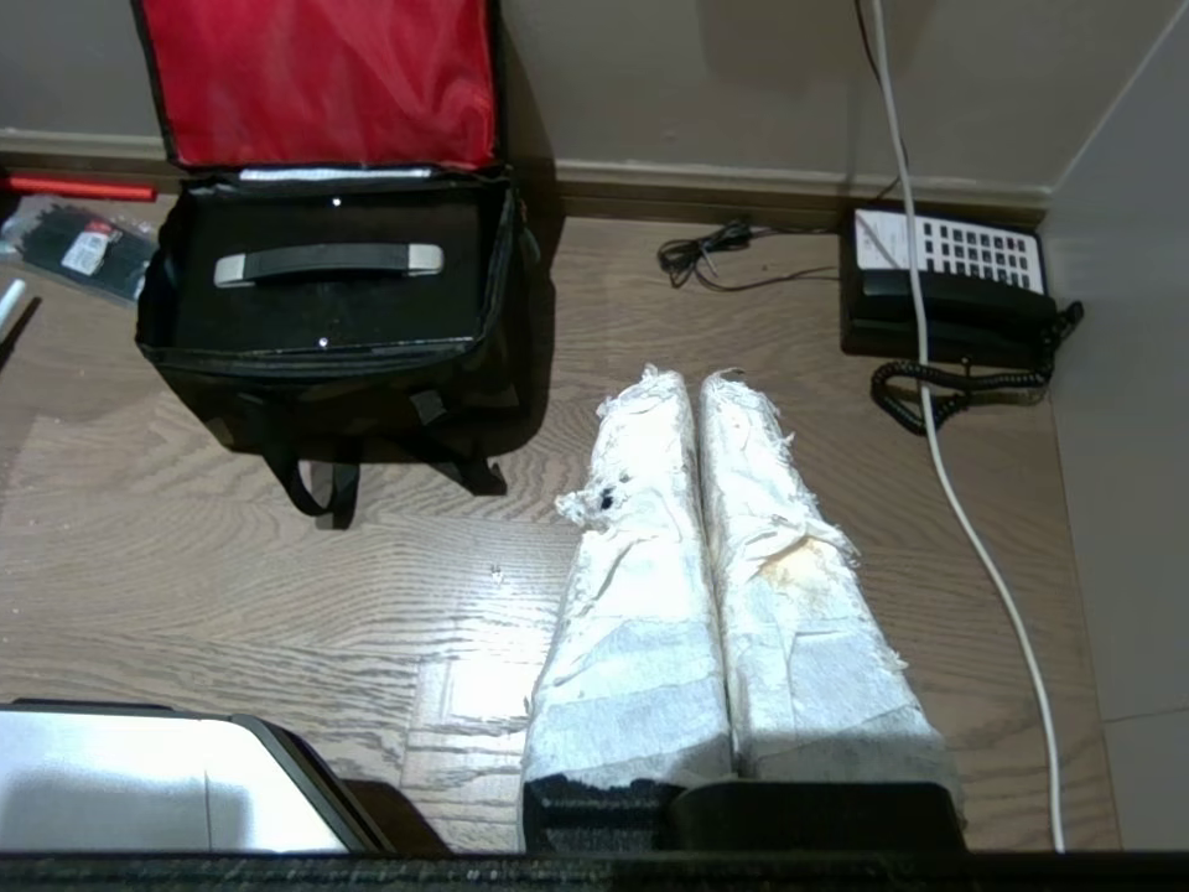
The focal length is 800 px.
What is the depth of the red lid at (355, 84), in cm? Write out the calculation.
Physical size ≈ 30.7 cm
Edges: (154, 84), (493, 84)
Apparent size = 493 - 154 = 339 px
Depth = focal length · physical size / apparent size = 800 · 30.7 / 339 = 72.4 cm
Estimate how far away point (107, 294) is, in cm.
87.0
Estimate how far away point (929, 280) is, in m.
0.796
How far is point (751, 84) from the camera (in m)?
0.742
